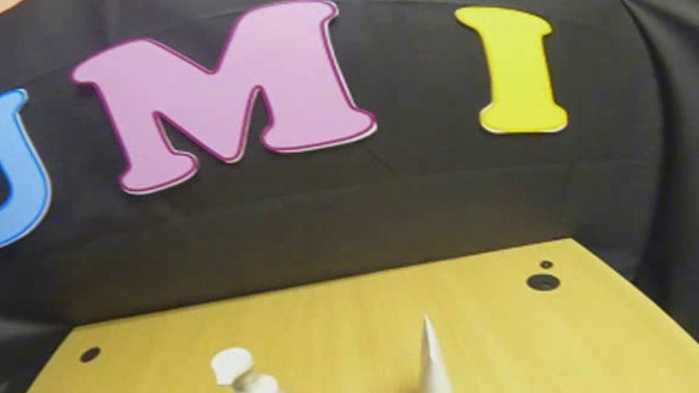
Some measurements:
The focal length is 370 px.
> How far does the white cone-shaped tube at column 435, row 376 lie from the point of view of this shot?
298 millimetres
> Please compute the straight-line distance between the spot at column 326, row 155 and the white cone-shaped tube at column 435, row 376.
382 millimetres
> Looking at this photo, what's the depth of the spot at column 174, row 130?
491 millimetres
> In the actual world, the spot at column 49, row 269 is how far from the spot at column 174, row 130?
430 millimetres
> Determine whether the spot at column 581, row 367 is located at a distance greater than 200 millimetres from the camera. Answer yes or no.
Yes
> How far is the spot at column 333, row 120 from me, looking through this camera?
525 millimetres
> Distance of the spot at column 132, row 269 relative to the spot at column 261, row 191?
303 millimetres
